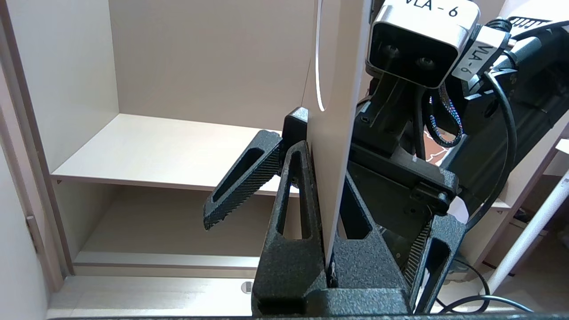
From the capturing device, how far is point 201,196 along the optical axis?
1.320 m

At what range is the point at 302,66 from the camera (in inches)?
44.72
